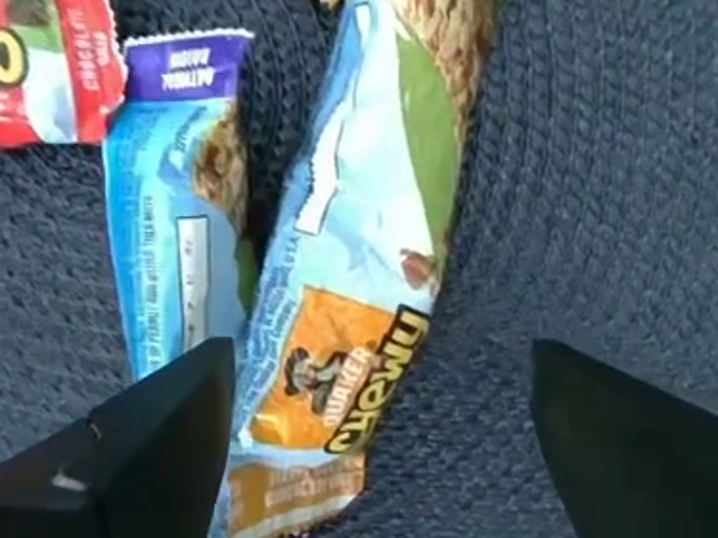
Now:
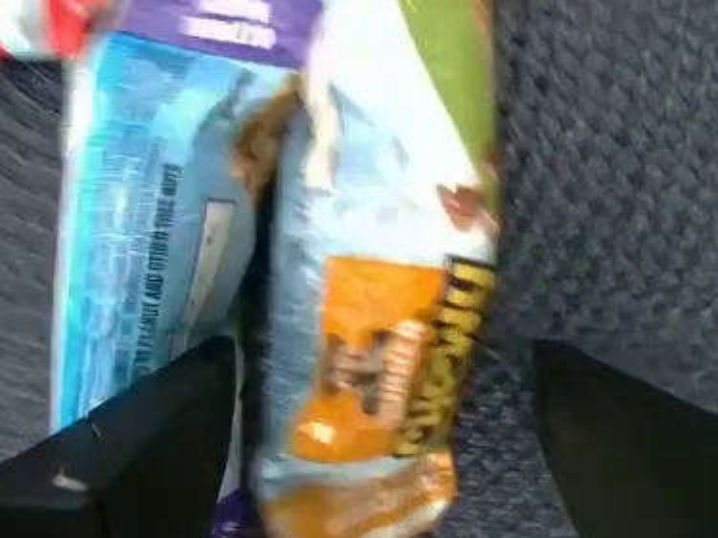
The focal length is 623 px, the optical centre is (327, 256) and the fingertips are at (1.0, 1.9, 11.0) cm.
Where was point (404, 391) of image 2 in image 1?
[346, 400]
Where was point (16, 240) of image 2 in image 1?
[44, 287]
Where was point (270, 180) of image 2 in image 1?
[260, 212]
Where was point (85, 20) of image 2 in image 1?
[107, 115]
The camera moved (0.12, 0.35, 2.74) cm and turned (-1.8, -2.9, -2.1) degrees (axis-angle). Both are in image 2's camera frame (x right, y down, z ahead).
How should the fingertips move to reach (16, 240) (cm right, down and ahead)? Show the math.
Same point in image 1: (44, 287)
Lens distortion: small
With the camera's turn undone = (44, 287) rotated by (1.8, 2.9, 2.1) degrees = (81, 257)
Shift in x = 81 - 16 = 65 px
Pixels from centre = 81 - 327 = -246 px
Depth = (focal length * move right - pixels from centre * move ahead) / shift = (623 * 0.12 - (-246) * 2.74) / 65 = (74.76 - (-674.04)) / 65 = 748.8 / 65 = 11.5 cm
Right of the camera = (x - centre x) * depth / focal length = (16 - 327) * 11.5 / 623 = -5.7 cm
Down from the camera = (y - centre y) * depth / focal length = (240 - 256) * 11.5 / 623 = -0.3 cm
From the fingertips = (right, down, depth) - fingertips = (-5.7, -0.3, 11.5) - (1.0, 1.9, 11.0) = (-6.7, -2.2, 0.5) cm
Is that point where the fingertips would close? no
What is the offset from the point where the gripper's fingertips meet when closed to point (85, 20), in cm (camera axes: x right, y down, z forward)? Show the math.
Same point in image 1: (107, 115)
Lens distortion: small
With the camera's turn undone = (107, 115) rotated by (1.8, 2.9, 2.1) degrees = (146, 89)
Shift in y = 89 - 20 = 69 px
Pixels from centre = 89 - 256 = -167 px
Depth = (focal length * move down - pixels from centre * move ahead) / shift = (623 * 0.35 - (-167) * 2.74) / 69 = (218.05 - (-457.58)) / 69 = 675.63 / 69 = 9.8 cm
Right of the camera = (x - centre x) * depth / focal length = (85 - 327) * 9.8 / 623 = -3.8 cm
Down from the camera = (y - centre y) * depth / focal length = (20 - 256) * 9.8 / 623 = -3.7 cm
From the fingertips = (right, down, depth) - fingertips = (-3.8, -3.7, 9.8) - (1.0, 1.9, 11.0) = (-4.8, -5.6, -1.2) cm
Is that point where the fingertips would close? no
